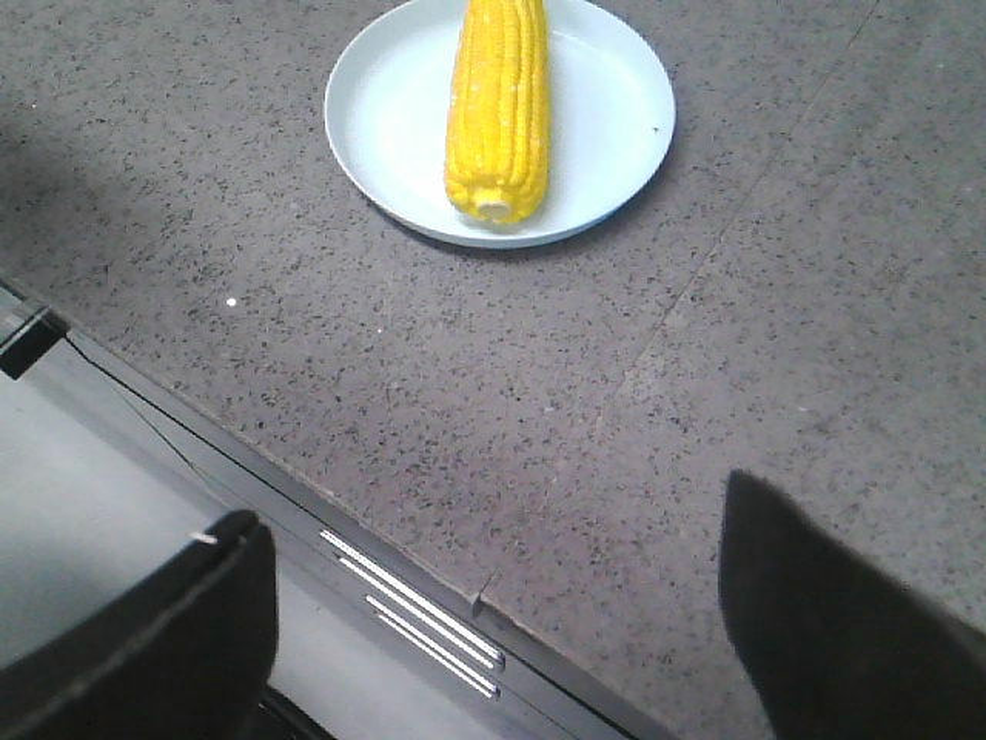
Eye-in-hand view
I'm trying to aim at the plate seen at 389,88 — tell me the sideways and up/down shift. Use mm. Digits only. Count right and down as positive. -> -61, -59
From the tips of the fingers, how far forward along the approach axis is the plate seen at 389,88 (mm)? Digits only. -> 355
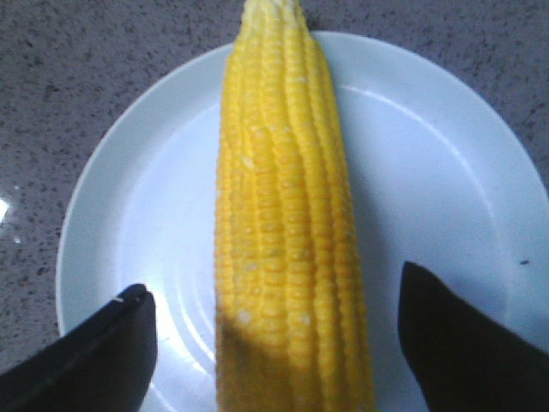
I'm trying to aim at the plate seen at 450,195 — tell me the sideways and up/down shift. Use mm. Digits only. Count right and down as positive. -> 68, -12
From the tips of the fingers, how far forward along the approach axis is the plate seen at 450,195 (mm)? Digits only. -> 61
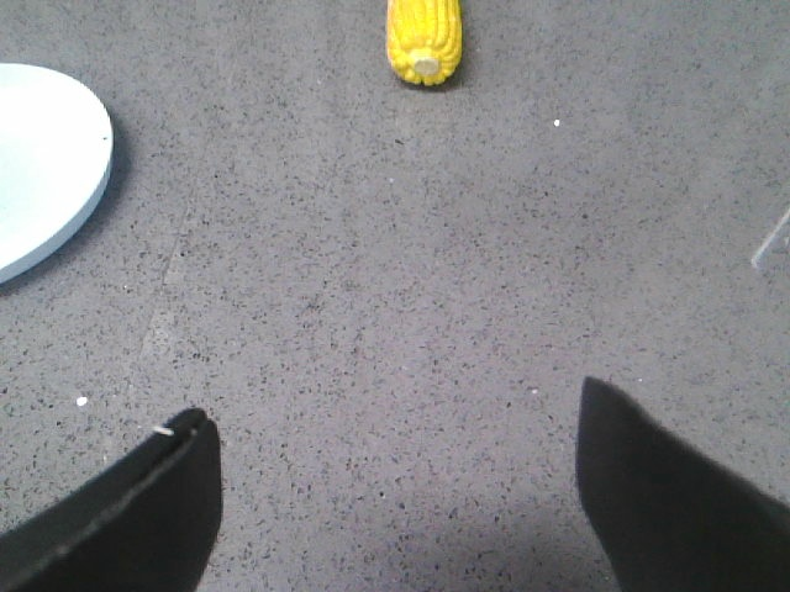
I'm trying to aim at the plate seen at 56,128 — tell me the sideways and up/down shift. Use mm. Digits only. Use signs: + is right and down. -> -222, -24
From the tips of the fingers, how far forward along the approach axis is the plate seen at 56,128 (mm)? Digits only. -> 306
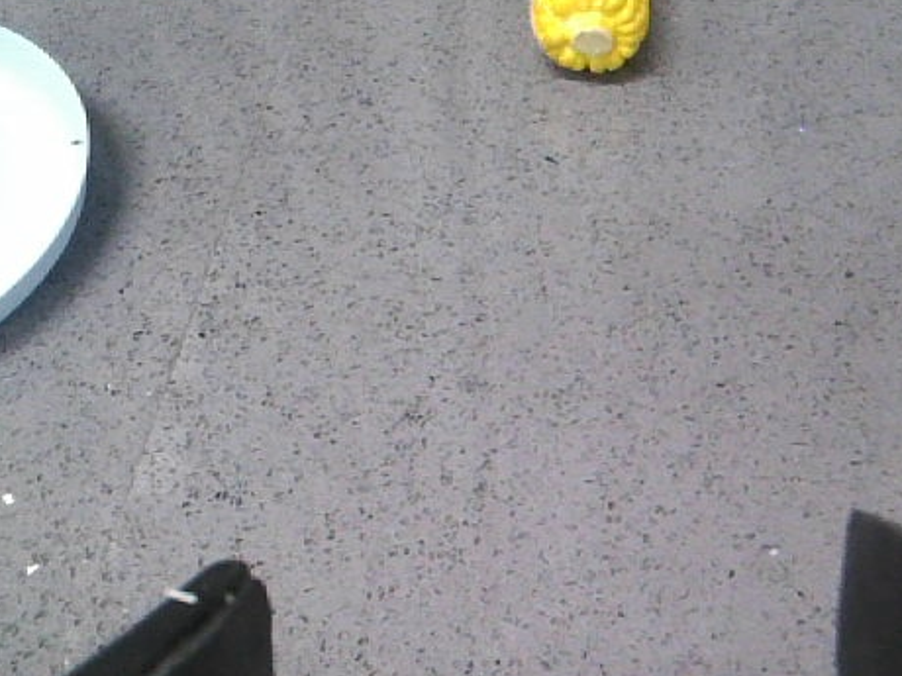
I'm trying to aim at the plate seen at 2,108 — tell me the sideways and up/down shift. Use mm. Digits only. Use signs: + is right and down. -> -229, -27
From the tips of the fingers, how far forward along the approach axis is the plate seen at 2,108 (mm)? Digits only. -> 315
